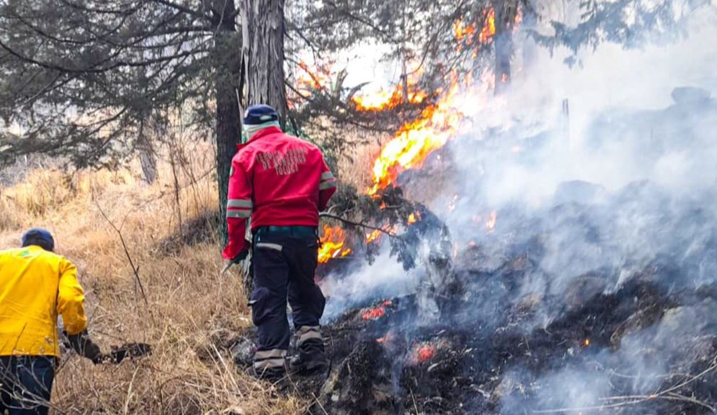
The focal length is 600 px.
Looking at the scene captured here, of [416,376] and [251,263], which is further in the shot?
[251,263]

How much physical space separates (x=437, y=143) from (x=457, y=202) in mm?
1613

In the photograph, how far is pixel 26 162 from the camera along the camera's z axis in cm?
1334

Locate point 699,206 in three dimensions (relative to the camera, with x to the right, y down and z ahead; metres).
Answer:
(3.26, -0.01, 5.74)

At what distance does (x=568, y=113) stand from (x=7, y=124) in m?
8.37

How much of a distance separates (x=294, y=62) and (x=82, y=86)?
2556 mm

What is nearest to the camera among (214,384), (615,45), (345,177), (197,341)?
(214,384)

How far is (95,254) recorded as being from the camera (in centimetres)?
897

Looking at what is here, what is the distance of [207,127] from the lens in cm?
780

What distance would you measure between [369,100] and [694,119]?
177 inches

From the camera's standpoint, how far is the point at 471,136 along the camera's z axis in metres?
10.4

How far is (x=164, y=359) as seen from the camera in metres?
4.56

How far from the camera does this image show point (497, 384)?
411 cm

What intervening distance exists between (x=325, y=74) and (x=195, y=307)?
3.49 m

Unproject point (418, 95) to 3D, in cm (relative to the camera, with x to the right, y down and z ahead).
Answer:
(80, -149, 804)

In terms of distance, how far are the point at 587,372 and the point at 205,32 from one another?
230 inches

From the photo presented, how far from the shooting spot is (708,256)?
15.9ft

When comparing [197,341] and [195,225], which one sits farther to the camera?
[195,225]

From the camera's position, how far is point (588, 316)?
4.64 metres

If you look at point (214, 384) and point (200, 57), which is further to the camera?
point (200, 57)

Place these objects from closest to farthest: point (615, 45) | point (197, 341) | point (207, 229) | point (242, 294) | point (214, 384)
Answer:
point (214, 384) → point (197, 341) → point (242, 294) → point (207, 229) → point (615, 45)

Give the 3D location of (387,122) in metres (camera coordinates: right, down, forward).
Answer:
(0.37, -1.06, 7.53)

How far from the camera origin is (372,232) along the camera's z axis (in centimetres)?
657
